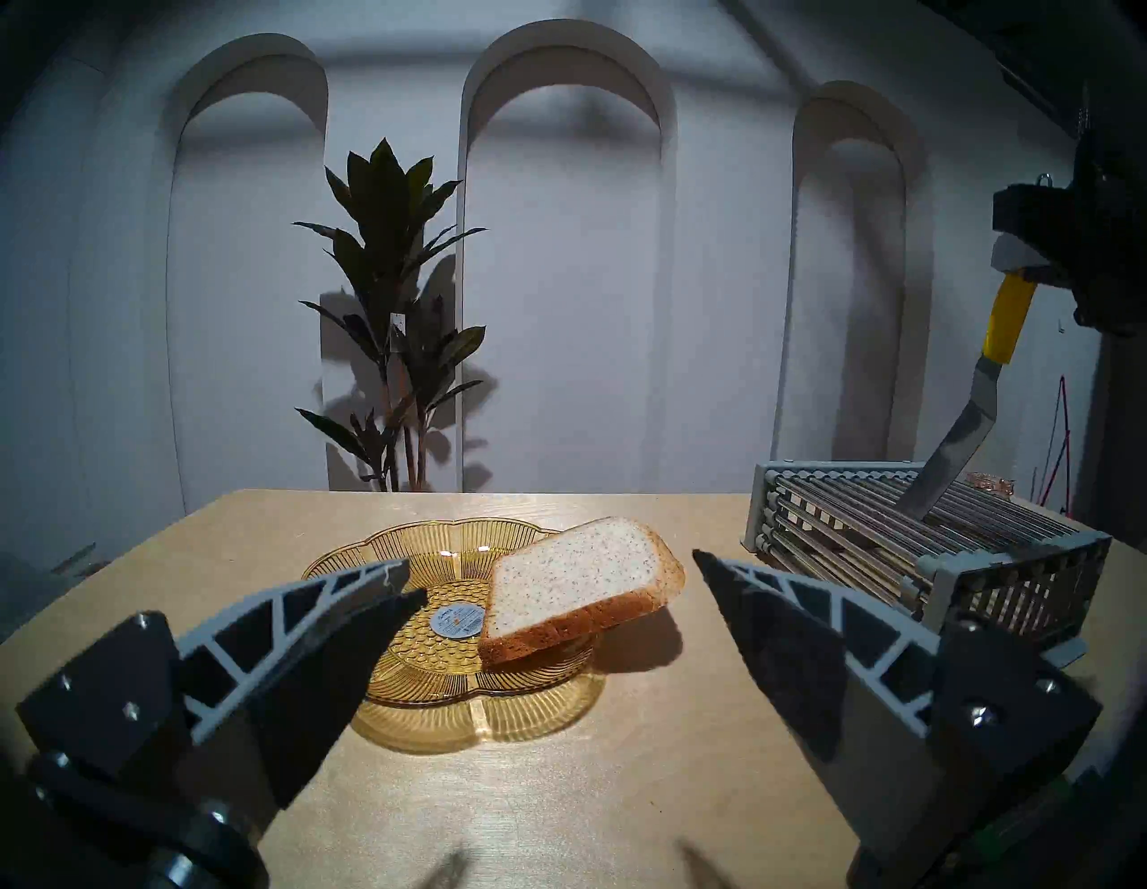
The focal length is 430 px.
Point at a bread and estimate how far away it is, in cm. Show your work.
Pixel: (595, 575)
Opposite edges: (485, 615), (669, 550)
Size in the image = sqrt((669 - 485)^2 + (615 - 550)^2) = 195 px
True size ≈ 12.9 cm
Depth = focal length * true size / size in the image = 430 * 12.9 / 195 = 28.4 cm
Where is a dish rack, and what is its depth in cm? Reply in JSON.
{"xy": [874, 557], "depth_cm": 26.2}
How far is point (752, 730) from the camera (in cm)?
20.8
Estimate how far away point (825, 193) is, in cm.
177.3
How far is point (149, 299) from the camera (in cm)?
145.0
